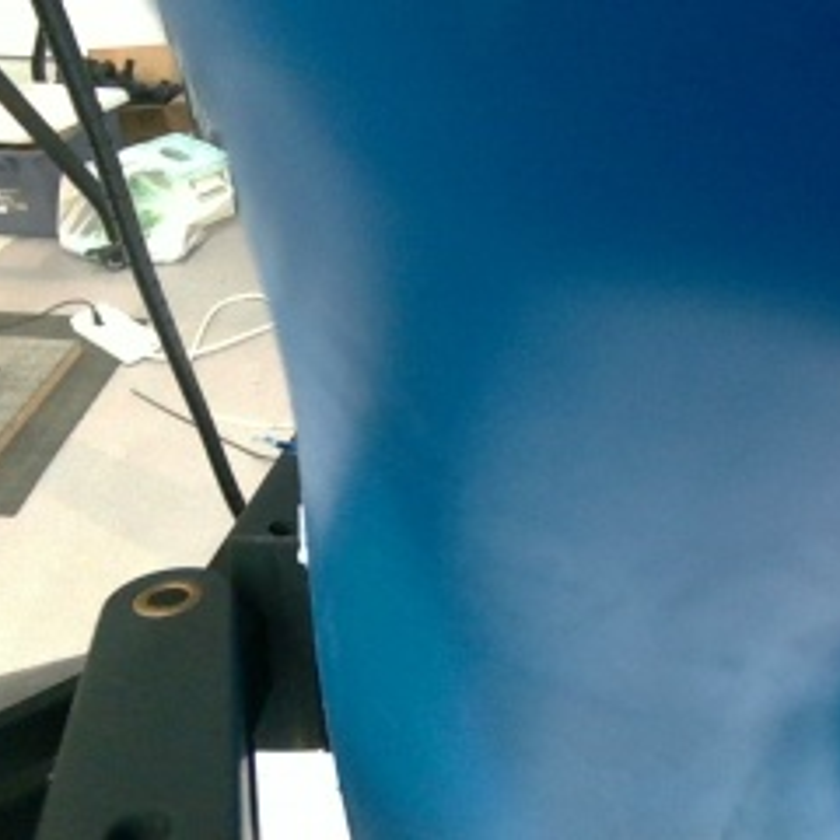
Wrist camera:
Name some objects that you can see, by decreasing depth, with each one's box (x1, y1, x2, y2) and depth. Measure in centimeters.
1. brown cardboard box: [88, 46, 196, 144], 236.0 cm
2. white plastic bag: [56, 133, 234, 262], 197.1 cm
3. white power strip: [70, 304, 161, 364], 167.9 cm

